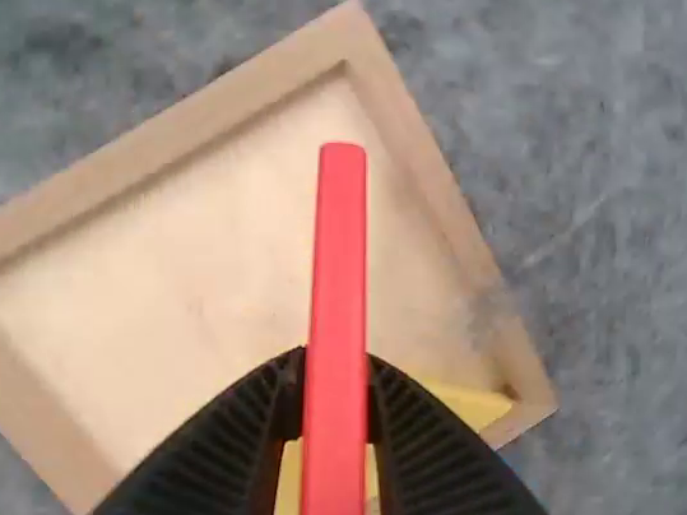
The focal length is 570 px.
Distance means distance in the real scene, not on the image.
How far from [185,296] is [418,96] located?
0.08m

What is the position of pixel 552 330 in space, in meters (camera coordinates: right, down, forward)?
(0.062, 0.022, 0.166)

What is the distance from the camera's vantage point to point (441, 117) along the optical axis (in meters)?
0.15

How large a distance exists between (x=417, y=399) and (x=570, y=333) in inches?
3.15

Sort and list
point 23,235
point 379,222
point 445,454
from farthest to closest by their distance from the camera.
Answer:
1. point 379,222
2. point 23,235
3. point 445,454

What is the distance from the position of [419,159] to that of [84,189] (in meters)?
0.08

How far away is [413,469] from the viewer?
9.0cm

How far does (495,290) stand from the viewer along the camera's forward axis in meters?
0.15

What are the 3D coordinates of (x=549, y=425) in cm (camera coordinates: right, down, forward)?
(6.3, 5.1, 17.2)

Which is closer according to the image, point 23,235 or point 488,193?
point 23,235

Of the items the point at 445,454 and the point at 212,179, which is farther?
the point at 212,179

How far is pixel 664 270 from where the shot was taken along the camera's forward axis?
170 millimetres

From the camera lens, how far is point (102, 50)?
131 mm

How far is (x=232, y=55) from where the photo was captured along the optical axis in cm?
13.6

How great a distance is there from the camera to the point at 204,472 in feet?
0.29

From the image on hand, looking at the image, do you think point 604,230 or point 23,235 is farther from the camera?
point 604,230

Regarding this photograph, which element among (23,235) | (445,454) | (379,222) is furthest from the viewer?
(379,222)

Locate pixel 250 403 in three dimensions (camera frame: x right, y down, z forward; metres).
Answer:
(-0.017, 0.027, 0.106)

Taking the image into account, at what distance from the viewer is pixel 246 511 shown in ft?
0.27

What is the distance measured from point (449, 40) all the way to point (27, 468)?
0.15 meters

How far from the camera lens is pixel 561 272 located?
0.16 metres

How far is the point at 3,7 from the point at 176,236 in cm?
5.9
